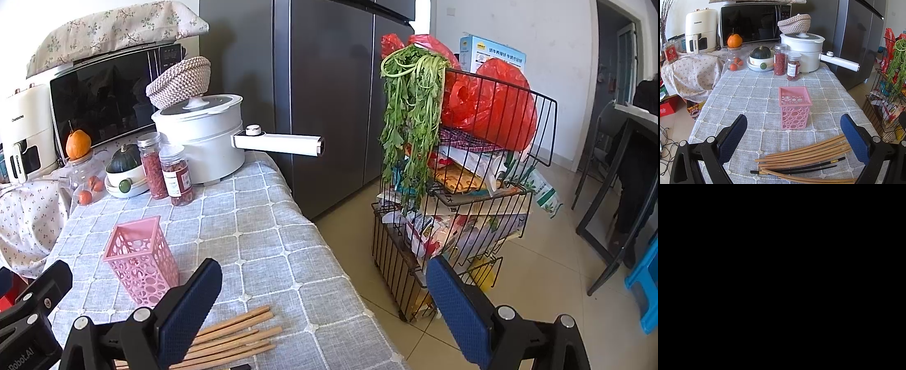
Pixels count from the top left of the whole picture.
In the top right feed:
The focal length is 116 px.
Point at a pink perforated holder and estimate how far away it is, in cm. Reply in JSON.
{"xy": [794, 107], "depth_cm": 26.9}
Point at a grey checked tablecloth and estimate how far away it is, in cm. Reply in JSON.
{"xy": [757, 96], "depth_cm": 42.6}
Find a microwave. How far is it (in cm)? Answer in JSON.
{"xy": [755, 23], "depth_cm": 60.4}
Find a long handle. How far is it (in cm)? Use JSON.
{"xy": [841, 62], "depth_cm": 53.0}
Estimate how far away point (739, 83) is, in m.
0.482
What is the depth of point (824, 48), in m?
0.769
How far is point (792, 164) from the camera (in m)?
0.217
